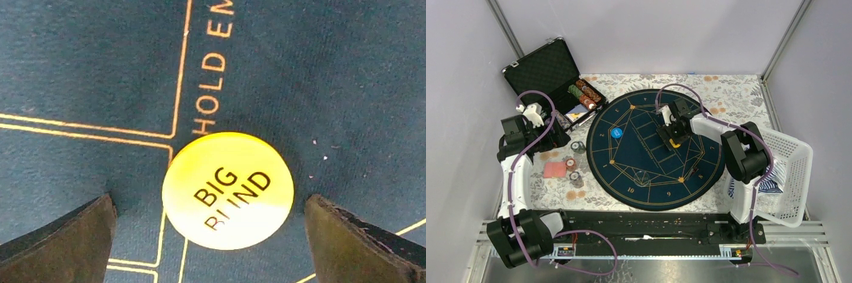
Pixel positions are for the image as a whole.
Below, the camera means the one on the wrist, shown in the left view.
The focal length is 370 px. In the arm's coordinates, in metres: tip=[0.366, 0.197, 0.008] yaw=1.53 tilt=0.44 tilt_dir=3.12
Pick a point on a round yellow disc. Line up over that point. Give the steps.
Round yellow disc: at (228, 190)
Going straight down, the gripper lands at: (208, 203)
Gap right in the picture ≈ 0.008 m
Gap up in the picture ≈ 0.008 m
Picture right, in the arm's axes = (cos(yaw), sin(yaw)) = (cos(1.53), sin(1.53)) = (0.041, 0.999)
Picture up, in the arm's axes = (-sin(yaw), cos(yaw)) = (-0.999, 0.041)
Move = gap right × picture right + gap up × picture up = 0.008 × (0.041, 0.999) + 0.008 × (-0.999, 0.041) = (-0.008, 0.008) m
Goal = tip + move = (0.366, 0.197) + (-0.008, 0.008) = (0.358, 0.205) m
Distance to move = √((-0.008)² + 0.008²) = 0.011 m
Lined up already (within 0.02 m)? 0.011 < 0.02, so yes
